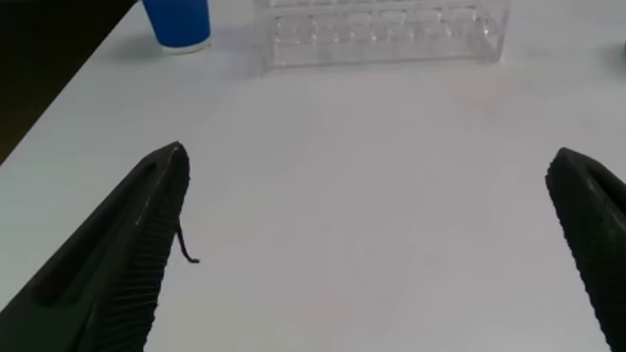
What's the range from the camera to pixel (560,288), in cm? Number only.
25.9
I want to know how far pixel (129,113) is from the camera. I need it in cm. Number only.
43.3
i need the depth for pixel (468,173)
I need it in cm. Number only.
33.9
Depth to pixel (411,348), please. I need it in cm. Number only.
23.8
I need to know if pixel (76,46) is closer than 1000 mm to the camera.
Nope.
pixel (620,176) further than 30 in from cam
Nope.
